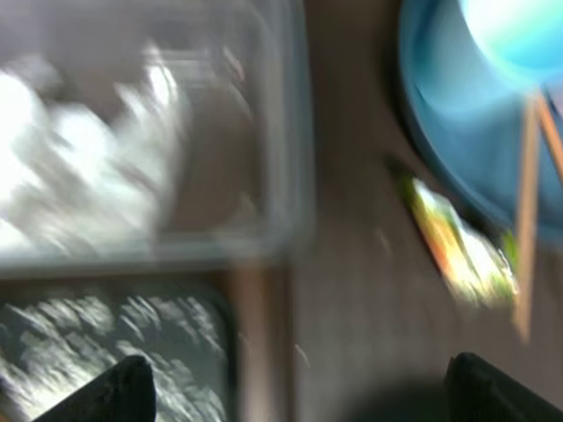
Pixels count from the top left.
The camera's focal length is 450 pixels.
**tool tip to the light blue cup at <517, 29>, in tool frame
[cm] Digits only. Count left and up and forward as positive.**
[-11.5, 6.0, 17.9]

